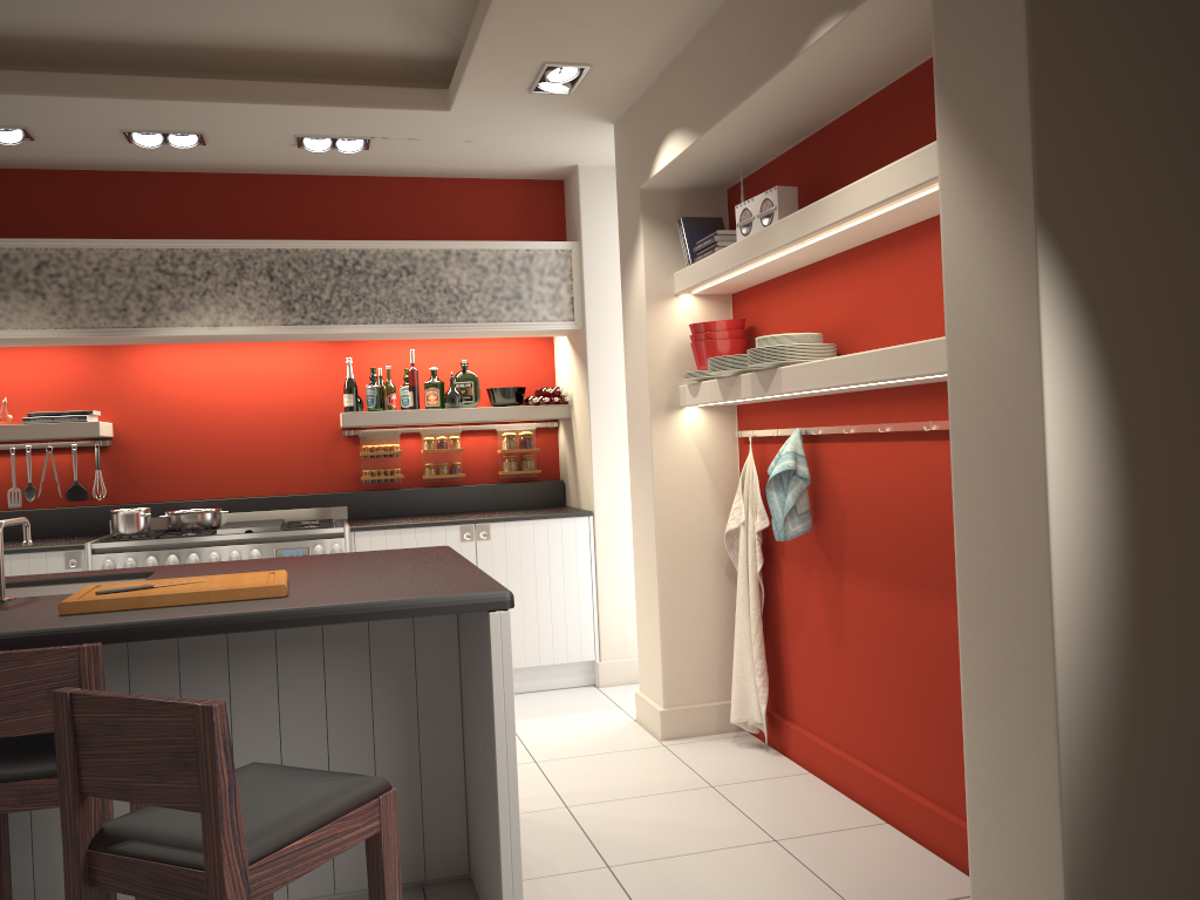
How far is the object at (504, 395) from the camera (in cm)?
651.9
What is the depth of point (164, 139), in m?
5.044
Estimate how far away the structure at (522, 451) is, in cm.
660.5
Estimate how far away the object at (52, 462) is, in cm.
594.7
